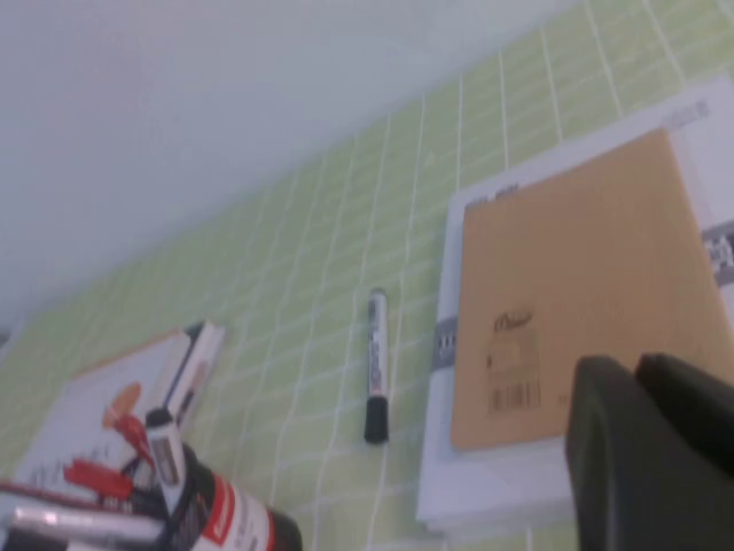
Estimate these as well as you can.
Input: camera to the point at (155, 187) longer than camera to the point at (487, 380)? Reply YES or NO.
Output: YES.
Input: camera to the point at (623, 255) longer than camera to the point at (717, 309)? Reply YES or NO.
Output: YES.
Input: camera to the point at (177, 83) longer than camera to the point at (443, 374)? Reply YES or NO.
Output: YES.
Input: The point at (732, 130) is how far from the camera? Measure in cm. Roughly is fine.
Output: 40cm.
